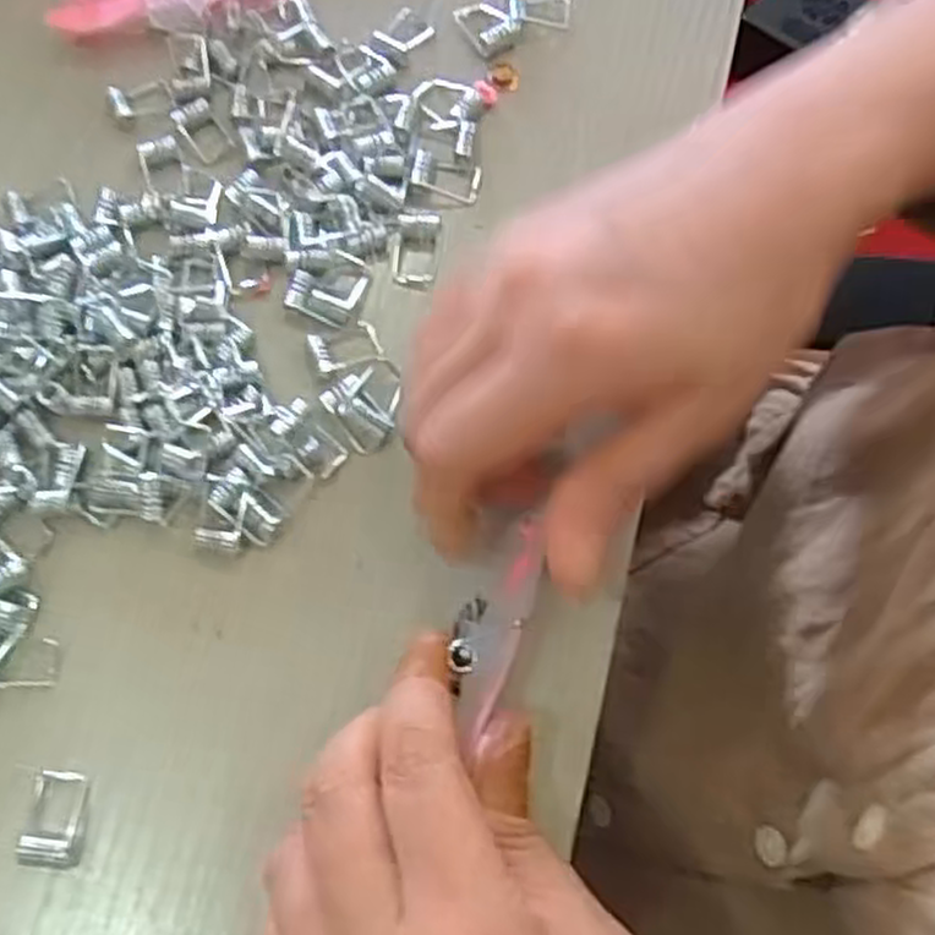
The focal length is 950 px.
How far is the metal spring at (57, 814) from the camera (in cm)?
25.1
